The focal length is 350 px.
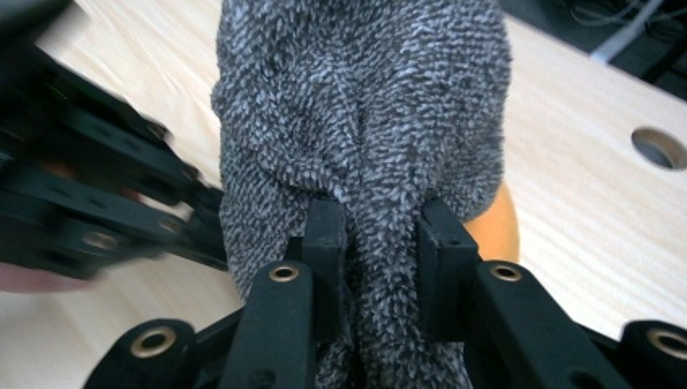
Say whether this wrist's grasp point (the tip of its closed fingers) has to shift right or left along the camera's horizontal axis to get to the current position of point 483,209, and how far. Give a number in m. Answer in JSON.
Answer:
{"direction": "right", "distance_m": 0.039}

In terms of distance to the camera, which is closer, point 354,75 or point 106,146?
point 354,75

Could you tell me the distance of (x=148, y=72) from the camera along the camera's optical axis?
1.020 ft

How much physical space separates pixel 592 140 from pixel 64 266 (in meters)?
0.377

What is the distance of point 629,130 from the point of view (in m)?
0.323

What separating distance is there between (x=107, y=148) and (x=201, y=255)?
0.178 ft

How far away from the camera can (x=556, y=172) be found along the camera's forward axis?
28.7cm

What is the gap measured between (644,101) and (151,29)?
491 millimetres

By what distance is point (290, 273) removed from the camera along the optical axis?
70mm

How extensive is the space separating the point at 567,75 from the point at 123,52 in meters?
0.435

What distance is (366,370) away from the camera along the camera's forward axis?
0.276 feet

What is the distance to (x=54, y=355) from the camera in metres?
0.189

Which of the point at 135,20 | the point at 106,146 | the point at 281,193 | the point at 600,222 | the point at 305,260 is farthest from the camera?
the point at 135,20

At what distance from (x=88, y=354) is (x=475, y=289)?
216 mm

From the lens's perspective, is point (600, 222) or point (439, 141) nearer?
point (439, 141)

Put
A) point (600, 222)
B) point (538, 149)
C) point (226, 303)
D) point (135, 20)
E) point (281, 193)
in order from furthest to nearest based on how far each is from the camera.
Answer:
point (135, 20)
point (538, 149)
point (600, 222)
point (226, 303)
point (281, 193)

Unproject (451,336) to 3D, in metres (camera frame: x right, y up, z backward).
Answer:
(0.024, -0.031, -0.078)

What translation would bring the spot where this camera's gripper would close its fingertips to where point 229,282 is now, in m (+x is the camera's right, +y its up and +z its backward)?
(-0.079, -0.049, -0.106)

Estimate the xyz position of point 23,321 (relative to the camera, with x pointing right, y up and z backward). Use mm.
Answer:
(-179, -72, -196)

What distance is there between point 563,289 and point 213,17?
1.297ft

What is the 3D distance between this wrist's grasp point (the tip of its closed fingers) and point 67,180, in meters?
0.101

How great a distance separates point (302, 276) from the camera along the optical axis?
6.7 cm

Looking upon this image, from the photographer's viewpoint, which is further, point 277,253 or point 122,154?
point 122,154

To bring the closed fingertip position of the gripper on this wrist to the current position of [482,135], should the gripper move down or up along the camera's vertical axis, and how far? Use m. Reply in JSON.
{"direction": "up", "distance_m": 0.022}

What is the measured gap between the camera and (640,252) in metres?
0.254

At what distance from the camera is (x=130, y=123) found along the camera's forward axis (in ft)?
0.479

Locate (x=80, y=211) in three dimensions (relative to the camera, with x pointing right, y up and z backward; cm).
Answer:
(-8.4, -0.6, -11.2)
